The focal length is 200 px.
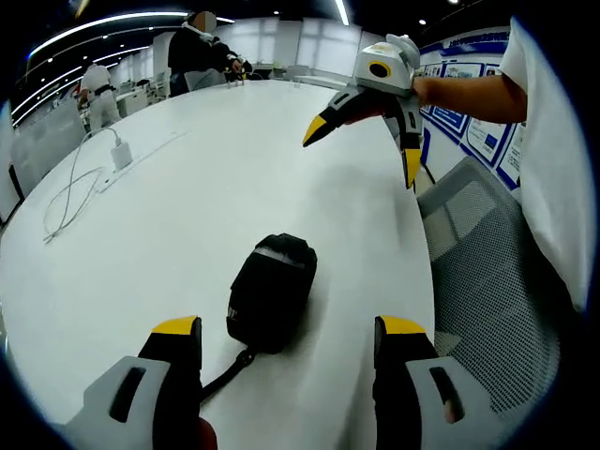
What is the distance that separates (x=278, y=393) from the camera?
0.400ft

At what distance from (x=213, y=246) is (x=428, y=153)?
10.283 ft

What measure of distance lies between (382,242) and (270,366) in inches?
8.20

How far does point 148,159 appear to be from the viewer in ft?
1.07

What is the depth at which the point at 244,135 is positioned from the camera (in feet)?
1.41

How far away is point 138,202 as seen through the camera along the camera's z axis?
24.0 cm

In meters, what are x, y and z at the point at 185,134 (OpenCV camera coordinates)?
(-0.285, -0.243, 0.419)

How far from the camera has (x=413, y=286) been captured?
0.696 feet

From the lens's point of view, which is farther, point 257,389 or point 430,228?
point 430,228

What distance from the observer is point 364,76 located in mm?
185

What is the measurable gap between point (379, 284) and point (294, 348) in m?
0.12

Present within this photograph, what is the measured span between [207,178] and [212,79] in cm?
138.3

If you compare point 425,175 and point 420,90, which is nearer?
point 420,90

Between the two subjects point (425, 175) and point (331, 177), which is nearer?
point (331, 177)

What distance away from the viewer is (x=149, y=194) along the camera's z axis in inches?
10.03

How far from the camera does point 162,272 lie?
0.18 m

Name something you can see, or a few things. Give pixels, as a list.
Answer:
- mesh chair (478, 272)

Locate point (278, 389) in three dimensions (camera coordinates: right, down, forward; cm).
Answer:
(-1.3, 13.5, 12.4)
